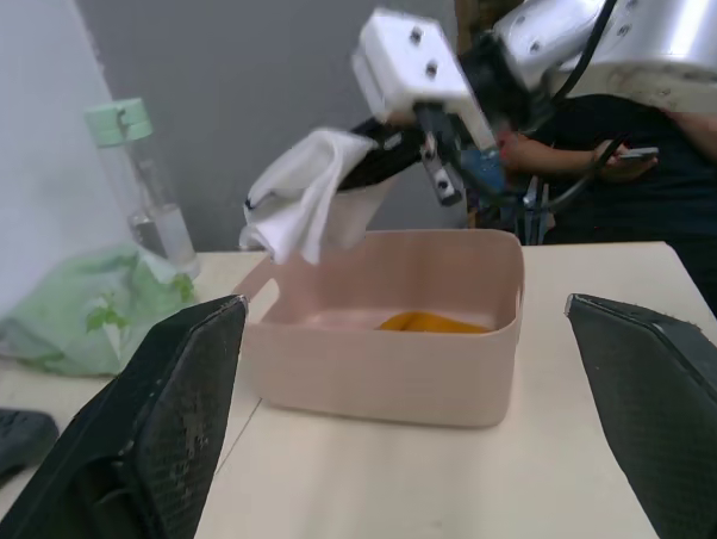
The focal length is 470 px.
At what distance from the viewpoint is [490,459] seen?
0.335 metres

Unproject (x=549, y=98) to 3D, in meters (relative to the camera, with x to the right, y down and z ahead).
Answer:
(0.109, -0.098, 0.263)

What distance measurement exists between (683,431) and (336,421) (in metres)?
0.351

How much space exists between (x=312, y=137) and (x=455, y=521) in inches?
10.05

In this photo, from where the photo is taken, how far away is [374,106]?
23.7cm

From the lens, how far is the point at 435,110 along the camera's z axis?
22.9cm

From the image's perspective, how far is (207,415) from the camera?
78 millimetres

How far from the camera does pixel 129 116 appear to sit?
1.853 feet

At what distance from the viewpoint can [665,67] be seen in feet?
0.711

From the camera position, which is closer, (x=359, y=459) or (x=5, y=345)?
(x=359, y=459)

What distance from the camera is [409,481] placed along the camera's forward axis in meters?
0.332

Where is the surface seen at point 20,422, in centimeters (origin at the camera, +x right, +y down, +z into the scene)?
(-30.8, 14.0, 43.2)

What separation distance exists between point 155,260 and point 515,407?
43.5 cm

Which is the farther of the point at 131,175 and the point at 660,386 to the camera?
the point at 131,175

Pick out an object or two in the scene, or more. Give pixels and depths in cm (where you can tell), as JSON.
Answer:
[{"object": "person", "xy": [652, 134]}, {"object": "folded white socks", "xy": [300, 199], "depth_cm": 27.8}]

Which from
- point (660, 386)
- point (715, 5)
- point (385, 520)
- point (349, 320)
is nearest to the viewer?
point (660, 386)

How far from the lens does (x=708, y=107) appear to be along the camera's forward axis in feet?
0.772

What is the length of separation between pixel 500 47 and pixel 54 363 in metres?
0.551
